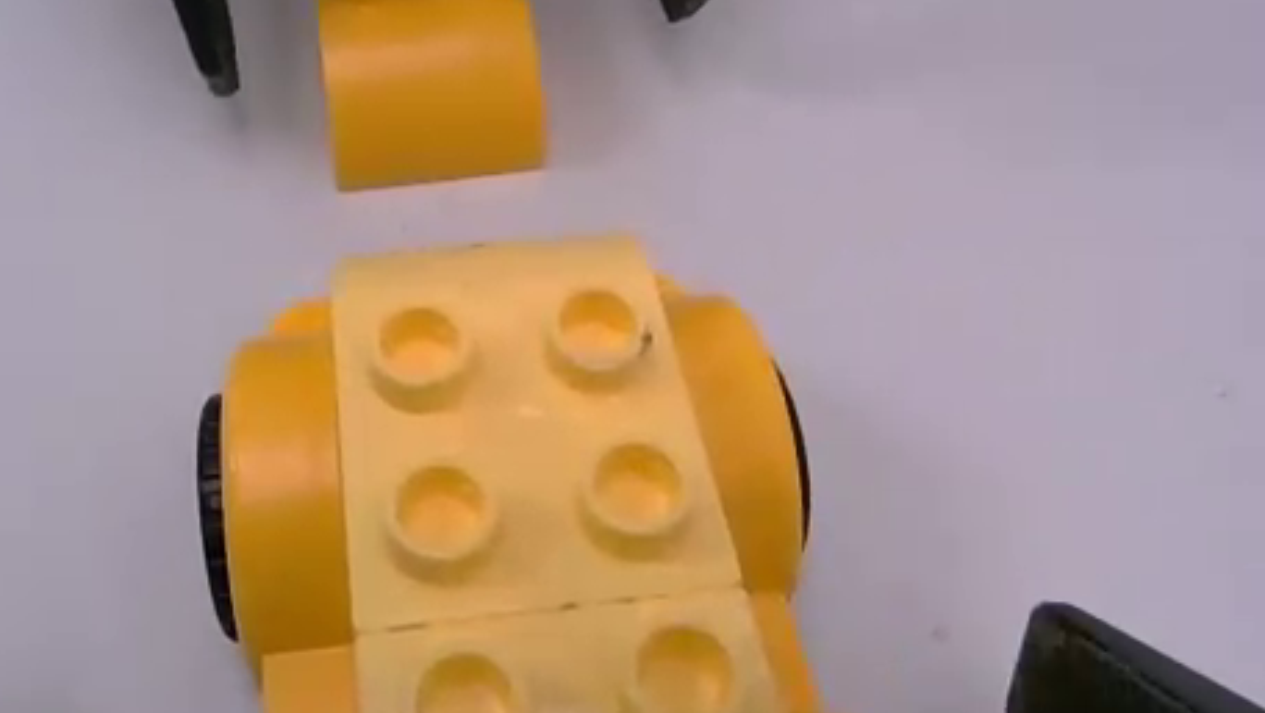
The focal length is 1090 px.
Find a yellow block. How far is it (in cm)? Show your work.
Pixel: (428, 34)
Opposite edges: (319, 43), (531, 17)
Size in the image = √((531 - 319)² + (43 - 17)²) = 214 px
Real size ≈ 3.2 cm
Depth = focal length × real size / size in the image = 1090 × 3.2 / 214 = 16.3 cm
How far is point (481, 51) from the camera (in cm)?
16.1
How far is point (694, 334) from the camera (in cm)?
11.2
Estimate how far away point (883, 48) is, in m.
0.19
